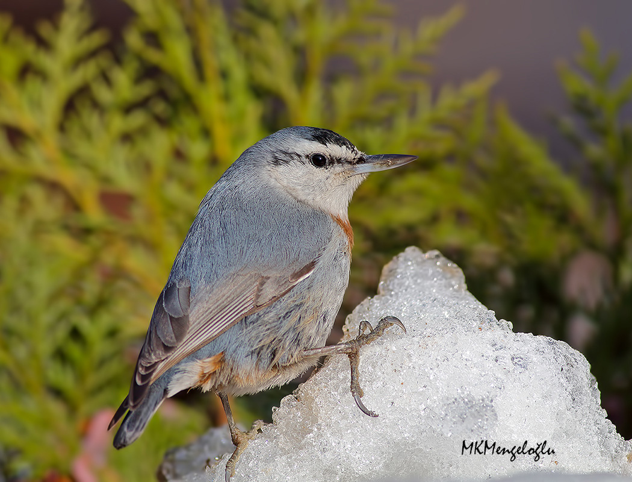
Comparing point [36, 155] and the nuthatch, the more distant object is point [36, 155].
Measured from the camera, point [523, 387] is 23.0 centimetres away.
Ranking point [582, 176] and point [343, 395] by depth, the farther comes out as point [582, 176].
